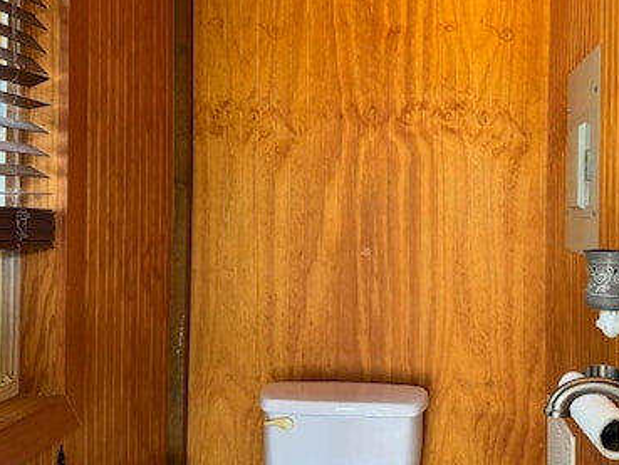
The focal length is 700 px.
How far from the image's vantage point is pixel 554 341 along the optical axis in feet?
6.07

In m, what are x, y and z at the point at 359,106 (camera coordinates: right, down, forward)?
(0.15, -0.37, 2.03)

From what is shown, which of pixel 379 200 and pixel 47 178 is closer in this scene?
pixel 47 178

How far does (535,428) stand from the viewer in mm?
2005

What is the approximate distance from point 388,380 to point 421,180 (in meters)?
0.59

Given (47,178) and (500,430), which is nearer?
(47,178)

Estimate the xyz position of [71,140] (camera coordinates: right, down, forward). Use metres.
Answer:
(-0.47, -0.18, 1.44)

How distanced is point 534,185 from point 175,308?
109 centimetres

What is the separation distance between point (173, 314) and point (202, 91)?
0.65 metres

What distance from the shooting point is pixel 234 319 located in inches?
83.9

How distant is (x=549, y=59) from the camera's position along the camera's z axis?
1924 millimetres

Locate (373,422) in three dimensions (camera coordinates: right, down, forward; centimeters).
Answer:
(17, 49, 187)

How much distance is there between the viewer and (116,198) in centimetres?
169

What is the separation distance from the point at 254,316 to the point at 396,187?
0.56 meters

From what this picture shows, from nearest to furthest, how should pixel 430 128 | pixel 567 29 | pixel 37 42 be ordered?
pixel 37 42
pixel 567 29
pixel 430 128

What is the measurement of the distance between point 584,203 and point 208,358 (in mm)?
1196

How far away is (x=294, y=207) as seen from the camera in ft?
6.81

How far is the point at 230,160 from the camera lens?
2100mm

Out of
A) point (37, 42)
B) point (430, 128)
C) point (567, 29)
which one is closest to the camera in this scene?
point (37, 42)

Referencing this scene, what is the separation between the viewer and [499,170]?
198 centimetres

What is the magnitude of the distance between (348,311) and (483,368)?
1.40 ft

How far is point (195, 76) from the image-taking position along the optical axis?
2.10 metres

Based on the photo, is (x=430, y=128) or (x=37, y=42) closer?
(x=37, y=42)
